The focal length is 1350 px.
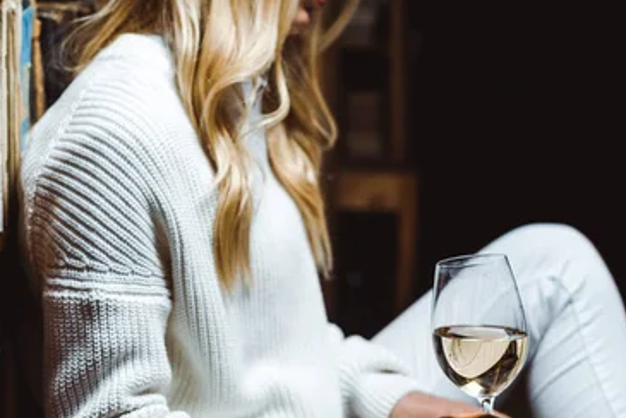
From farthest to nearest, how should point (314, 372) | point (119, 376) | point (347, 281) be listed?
point (347, 281) → point (314, 372) → point (119, 376)

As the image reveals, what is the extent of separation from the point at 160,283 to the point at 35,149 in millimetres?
173

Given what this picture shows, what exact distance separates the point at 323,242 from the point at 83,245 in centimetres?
44

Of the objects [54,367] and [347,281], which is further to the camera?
[347,281]

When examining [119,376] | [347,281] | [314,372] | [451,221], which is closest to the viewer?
[119,376]

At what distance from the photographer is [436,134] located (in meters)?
5.52

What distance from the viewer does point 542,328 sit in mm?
1603

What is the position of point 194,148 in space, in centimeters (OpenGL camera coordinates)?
(-11, 6, -126)

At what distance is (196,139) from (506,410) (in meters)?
2.04

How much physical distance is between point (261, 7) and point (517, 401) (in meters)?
2.13

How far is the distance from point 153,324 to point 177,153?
0.16 m

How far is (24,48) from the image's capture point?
1357 mm

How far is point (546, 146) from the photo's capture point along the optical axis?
5.52 m

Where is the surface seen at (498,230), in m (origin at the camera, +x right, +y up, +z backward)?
(0.73, -0.08, -5.35)

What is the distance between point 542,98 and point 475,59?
1.03 feet

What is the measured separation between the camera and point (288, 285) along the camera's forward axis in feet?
4.43

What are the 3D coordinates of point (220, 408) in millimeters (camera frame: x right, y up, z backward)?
(-89, -192, -1292)

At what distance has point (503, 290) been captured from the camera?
1.18 m

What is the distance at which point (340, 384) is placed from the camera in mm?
1543

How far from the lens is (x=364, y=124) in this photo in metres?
4.37

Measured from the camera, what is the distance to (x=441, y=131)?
5.52m

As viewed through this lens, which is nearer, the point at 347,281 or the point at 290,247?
the point at 290,247

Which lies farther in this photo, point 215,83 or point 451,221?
point 451,221
